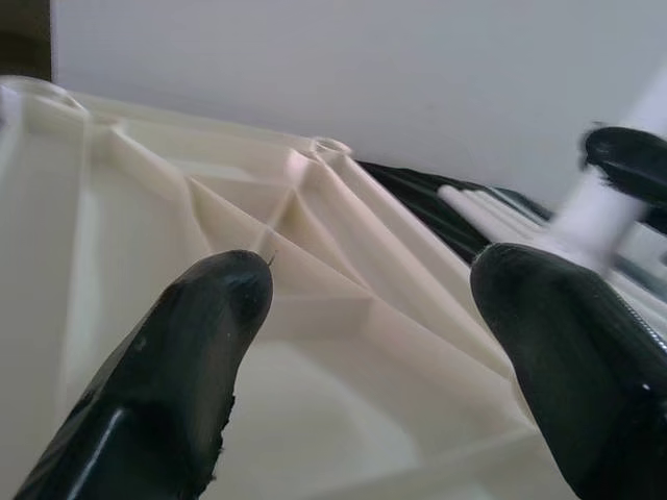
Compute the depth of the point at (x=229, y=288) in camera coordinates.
8.0cm from the camera.
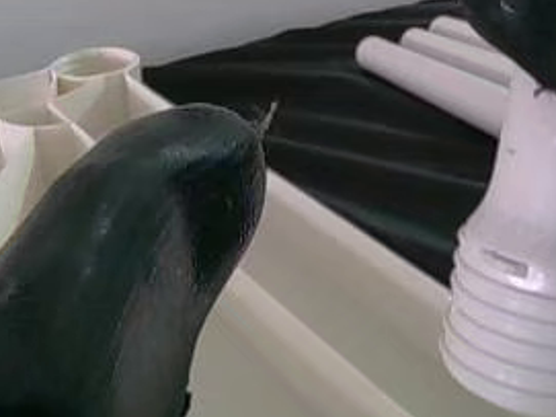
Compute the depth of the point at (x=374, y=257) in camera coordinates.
34.2cm from the camera.
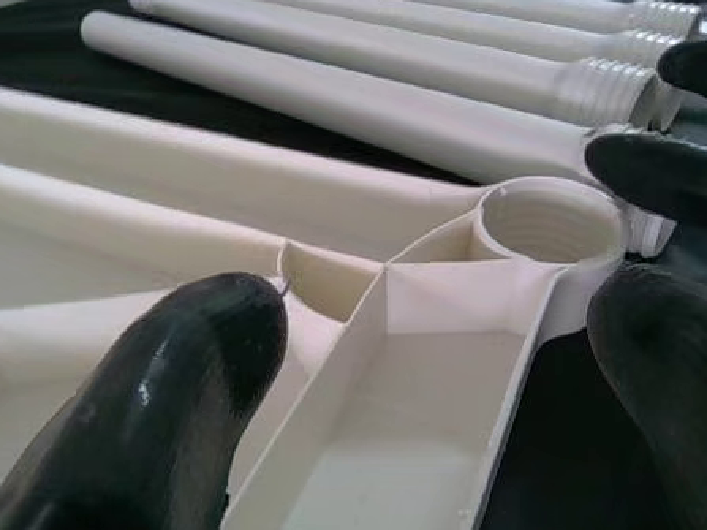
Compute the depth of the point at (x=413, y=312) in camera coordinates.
21.7cm from the camera.
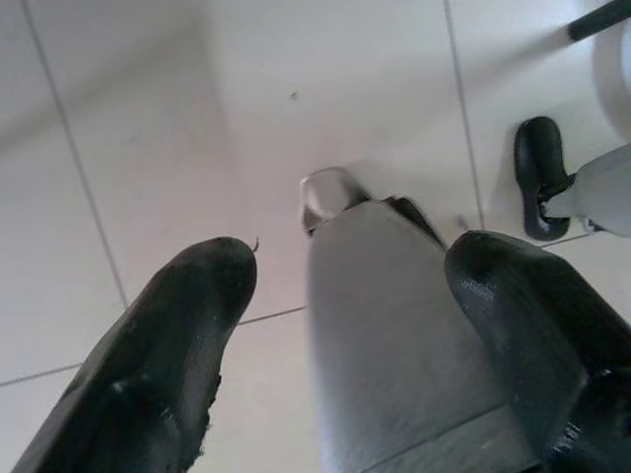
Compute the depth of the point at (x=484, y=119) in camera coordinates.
63.6cm from the camera.
